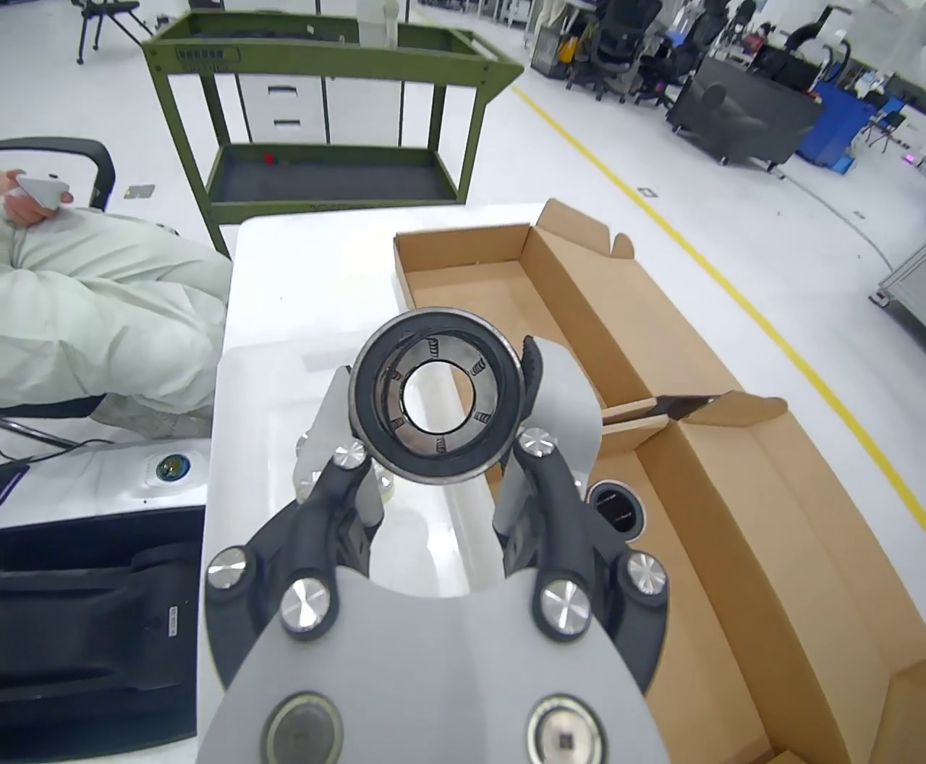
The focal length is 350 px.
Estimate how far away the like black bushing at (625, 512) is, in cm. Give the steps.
Real size ≈ 5.1 cm
Edge pixels: (596, 483), (642, 529)
Size in the image = √((642 − 596)² + (529 − 483)²) = 65 px
Depth = focal length × real size ÷ size in the image = 350 × 5.1 ÷ 65 = 27.5 cm
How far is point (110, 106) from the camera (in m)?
1.98
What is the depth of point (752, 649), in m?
0.27
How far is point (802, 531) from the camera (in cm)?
35.4
